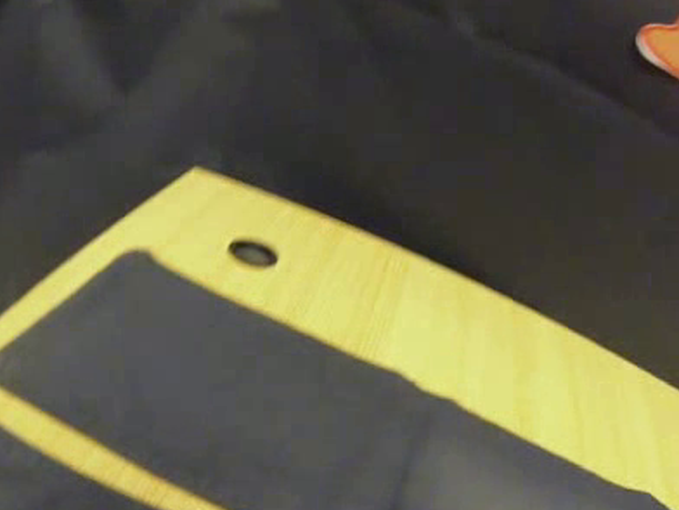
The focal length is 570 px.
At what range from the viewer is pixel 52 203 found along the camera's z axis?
0.795m

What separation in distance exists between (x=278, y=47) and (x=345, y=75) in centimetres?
9.6

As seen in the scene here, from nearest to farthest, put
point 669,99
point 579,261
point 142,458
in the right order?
point 142,458 → point 669,99 → point 579,261

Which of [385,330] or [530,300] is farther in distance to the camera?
[530,300]

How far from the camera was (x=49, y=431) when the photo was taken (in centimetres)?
32.7

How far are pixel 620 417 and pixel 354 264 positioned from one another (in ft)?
1.260

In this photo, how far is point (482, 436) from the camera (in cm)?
46.5

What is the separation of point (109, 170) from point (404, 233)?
45.6 cm

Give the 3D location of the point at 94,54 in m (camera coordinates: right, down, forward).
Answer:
(-0.334, -0.354, 0.712)

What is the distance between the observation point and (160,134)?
30.37 inches

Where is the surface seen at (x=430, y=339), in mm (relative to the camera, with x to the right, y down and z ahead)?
(97, 97, 575)

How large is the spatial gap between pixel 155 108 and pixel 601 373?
729 mm

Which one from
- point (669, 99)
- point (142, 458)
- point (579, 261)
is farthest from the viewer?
point (579, 261)

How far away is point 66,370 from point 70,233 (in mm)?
518

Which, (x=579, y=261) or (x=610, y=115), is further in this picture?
(x=579, y=261)

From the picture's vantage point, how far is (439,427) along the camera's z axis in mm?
456

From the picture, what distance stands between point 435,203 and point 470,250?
8.1 centimetres

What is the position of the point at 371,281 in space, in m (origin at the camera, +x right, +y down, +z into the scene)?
(0.037, 0.034, 0.641)

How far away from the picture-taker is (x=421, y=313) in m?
0.614

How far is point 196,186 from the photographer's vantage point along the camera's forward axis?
0.736m

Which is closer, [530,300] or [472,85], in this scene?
[472,85]

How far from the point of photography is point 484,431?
1.550ft

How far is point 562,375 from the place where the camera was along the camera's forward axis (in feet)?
1.995
